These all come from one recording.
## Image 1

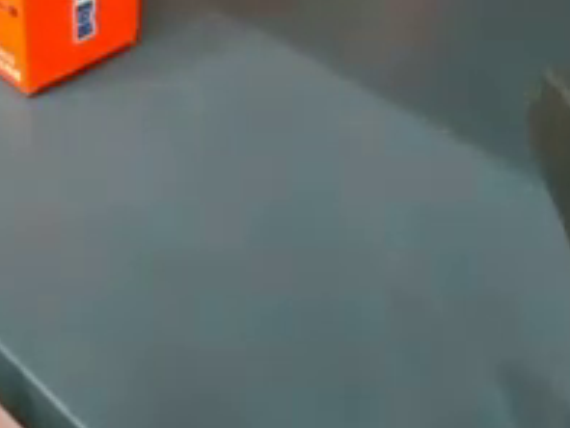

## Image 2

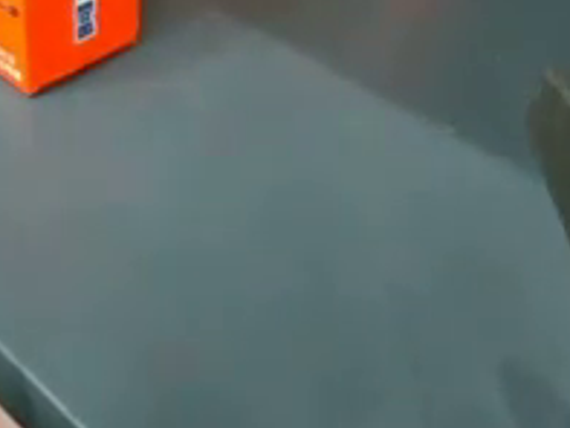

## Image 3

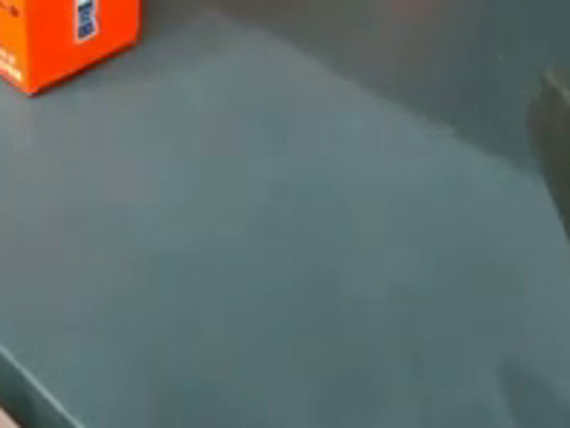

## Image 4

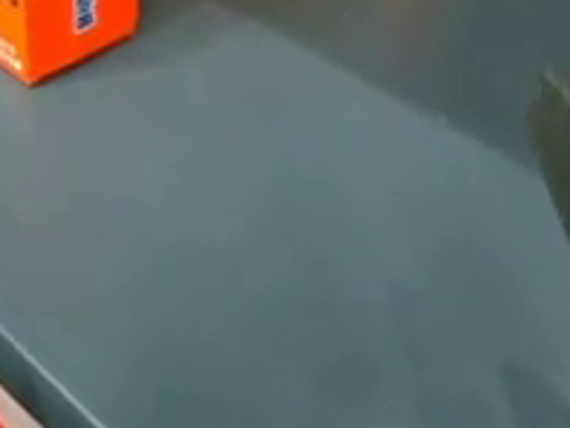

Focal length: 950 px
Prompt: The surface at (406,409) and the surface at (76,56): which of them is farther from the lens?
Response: the surface at (76,56)

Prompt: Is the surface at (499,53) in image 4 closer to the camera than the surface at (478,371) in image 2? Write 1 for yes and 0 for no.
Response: 0

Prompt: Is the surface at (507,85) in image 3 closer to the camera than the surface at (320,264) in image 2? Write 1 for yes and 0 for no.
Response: 0

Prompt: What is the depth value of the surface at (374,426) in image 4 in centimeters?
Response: 20.3 cm

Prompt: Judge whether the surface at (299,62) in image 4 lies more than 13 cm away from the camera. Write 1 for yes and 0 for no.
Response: 1

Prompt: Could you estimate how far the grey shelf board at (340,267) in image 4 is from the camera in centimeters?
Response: 23.0 cm

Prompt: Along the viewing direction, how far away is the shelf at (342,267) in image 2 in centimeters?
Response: 23.1 cm

